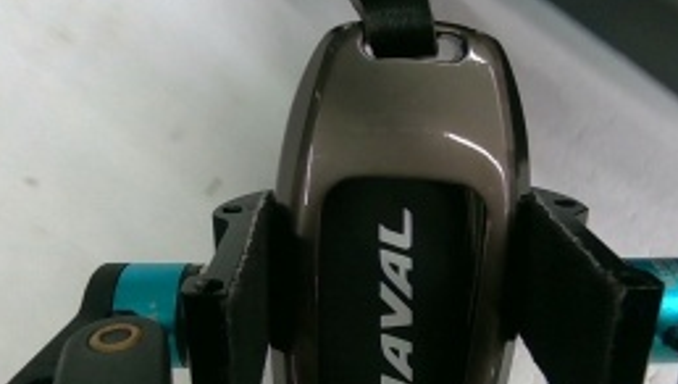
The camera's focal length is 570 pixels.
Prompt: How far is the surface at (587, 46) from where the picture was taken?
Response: approx. 5.1 in

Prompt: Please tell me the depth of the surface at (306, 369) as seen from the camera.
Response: approx. 3.3 in

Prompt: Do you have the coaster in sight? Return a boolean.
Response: false

